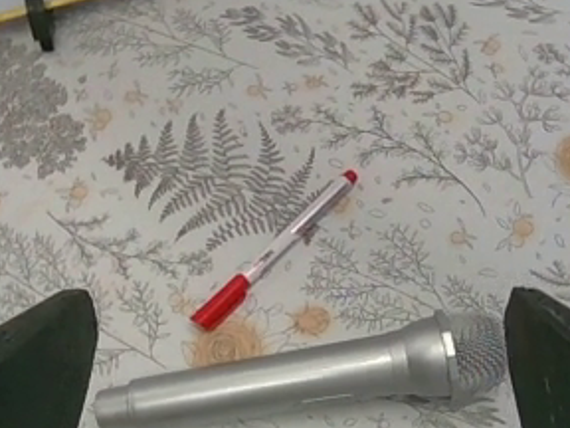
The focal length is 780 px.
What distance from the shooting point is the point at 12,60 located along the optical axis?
58.3 centimetres

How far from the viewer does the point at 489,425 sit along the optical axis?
446mm

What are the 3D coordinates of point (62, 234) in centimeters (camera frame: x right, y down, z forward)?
(-14.7, 1.4, 52.0)

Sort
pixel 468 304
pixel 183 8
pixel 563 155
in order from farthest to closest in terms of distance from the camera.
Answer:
pixel 183 8
pixel 563 155
pixel 468 304

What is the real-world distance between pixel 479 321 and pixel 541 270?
78 mm

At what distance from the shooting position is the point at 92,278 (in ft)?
1.659

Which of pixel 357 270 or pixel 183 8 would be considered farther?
pixel 183 8

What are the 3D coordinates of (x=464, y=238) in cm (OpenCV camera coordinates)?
(11.4, 1.6, 49.4)

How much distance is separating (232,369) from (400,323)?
4.21 inches

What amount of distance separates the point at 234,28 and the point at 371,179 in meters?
0.160

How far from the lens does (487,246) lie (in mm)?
490

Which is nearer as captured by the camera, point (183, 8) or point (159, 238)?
point (159, 238)

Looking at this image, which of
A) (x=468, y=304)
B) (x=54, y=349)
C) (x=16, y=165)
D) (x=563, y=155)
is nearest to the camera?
(x=54, y=349)

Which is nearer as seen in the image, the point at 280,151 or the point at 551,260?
the point at 551,260

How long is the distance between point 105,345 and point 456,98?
0.285 m

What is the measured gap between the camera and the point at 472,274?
1.587ft

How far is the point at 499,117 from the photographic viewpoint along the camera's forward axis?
0.527 metres

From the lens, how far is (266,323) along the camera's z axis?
0.483 m

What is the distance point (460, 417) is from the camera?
0.450 m

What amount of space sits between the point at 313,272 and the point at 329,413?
0.088 m

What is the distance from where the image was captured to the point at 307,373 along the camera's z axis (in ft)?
1.425

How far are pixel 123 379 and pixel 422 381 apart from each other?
0.181m

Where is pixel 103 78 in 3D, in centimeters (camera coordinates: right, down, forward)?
(-13.2, -9.9, 56.9)
